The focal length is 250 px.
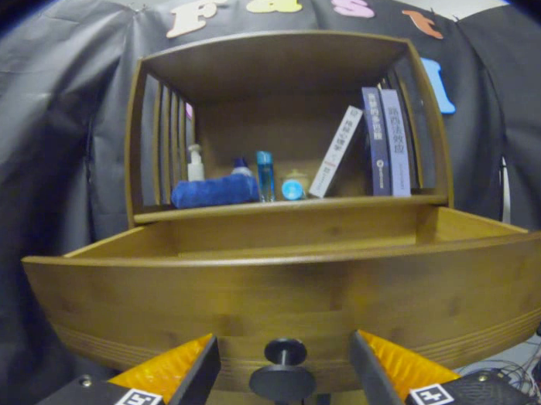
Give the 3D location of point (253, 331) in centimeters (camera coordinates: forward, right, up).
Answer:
(14.3, -1.2, -9.4)

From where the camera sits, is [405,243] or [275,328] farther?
[405,243]

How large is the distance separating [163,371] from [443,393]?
121 millimetres

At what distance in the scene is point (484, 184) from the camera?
0.793 metres

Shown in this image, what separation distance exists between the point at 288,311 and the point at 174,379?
82mm

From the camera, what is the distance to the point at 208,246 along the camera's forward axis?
19.52 inches

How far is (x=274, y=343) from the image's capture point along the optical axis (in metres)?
0.138

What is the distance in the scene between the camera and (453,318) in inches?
5.09

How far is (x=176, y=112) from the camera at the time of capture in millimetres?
612

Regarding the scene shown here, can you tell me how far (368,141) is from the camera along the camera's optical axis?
0.502 metres

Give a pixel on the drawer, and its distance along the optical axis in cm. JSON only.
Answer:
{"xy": [296, 293], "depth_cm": 13.8}

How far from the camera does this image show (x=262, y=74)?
58.9 centimetres

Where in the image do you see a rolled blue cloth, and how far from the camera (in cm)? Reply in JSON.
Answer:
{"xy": [214, 191], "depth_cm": 49.1}

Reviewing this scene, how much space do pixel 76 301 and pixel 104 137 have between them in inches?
30.05

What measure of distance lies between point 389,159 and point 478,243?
370 mm

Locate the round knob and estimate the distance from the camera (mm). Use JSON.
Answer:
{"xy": [283, 374], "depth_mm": 111}

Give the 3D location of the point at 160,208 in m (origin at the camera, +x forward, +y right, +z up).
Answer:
(0.498, -0.230, -0.007)

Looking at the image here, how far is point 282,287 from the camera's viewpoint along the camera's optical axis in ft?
0.455

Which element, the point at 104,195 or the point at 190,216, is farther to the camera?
the point at 104,195

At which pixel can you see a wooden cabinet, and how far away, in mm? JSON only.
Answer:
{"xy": [288, 146], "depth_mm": 741}

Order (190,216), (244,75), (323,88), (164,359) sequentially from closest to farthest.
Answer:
(164,359), (190,216), (244,75), (323,88)
